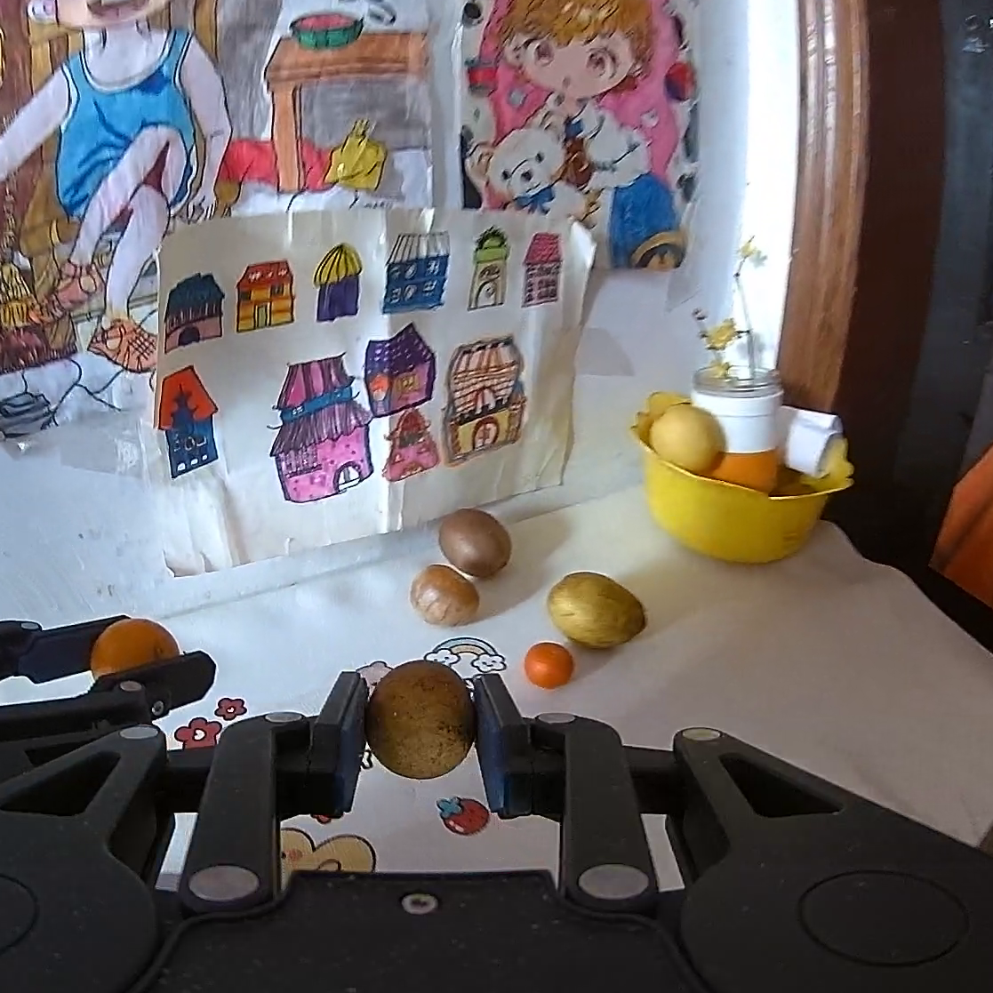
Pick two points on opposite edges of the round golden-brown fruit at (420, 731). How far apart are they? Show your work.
Actual size ≈ 2.5 cm
Edge pixels: (420, 660), (420, 780)
Size in the image = 780 − 660 = 120 px
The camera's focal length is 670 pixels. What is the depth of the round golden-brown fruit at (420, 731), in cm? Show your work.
Depth = focal length × actual size / size in the image = 670 × 2.5 / 120 = 14.0 cm
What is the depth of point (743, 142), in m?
0.535
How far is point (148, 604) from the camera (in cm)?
50.5
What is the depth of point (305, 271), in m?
0.426
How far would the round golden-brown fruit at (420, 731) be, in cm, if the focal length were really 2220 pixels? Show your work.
Depth = focal length × actual size / size in the image = 2220 × 2.5 / 120 = 46.2 cm
